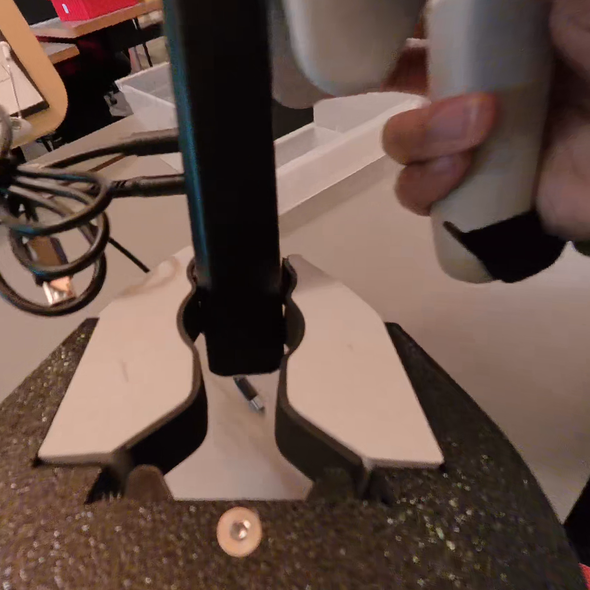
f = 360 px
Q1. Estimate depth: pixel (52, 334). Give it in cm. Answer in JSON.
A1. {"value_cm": 27.3}

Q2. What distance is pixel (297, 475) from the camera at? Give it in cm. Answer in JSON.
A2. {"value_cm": 19.1}

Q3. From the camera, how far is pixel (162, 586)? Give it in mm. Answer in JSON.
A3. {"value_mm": 43}

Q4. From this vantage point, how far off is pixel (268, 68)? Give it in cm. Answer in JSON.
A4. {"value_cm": 8.0}

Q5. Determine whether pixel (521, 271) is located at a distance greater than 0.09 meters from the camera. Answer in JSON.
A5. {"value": true}

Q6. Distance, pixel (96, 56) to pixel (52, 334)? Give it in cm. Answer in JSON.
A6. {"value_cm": 178.8}

